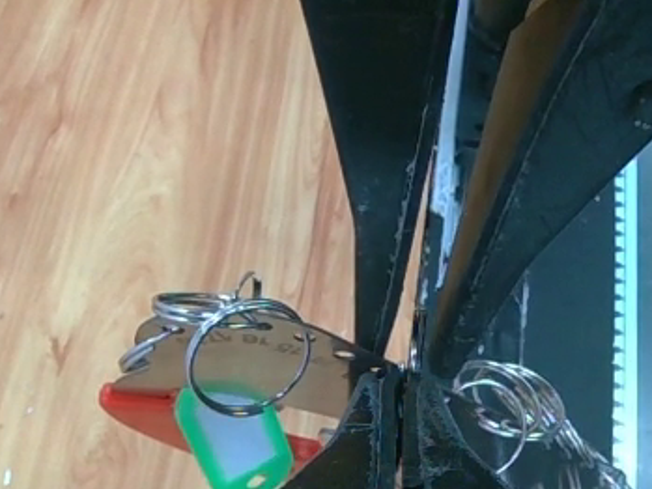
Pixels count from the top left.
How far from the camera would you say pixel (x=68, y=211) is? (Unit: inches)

20.7 inches.

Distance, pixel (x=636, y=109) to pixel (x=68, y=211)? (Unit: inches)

18.5 inches.

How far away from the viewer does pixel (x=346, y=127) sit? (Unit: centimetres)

11.5 centimetres.

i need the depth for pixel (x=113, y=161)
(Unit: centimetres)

54.1 centimetres.

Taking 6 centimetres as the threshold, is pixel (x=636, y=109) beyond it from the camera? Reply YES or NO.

YES.

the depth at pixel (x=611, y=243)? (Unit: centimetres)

48.7 centimetres.

